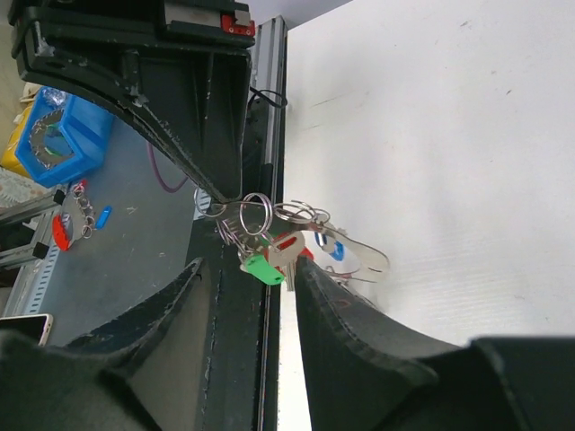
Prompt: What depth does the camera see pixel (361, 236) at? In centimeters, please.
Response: 43.5 centimeters

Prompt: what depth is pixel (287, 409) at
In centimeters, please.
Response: 38.0 centimeters

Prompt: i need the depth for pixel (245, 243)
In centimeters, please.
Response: 22.1 centimeters

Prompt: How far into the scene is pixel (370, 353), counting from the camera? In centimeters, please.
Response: 6.4 centimeters

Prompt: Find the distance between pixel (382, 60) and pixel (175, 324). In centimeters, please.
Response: 54.7 centimeters

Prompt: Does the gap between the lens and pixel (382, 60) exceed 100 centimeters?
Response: Nope

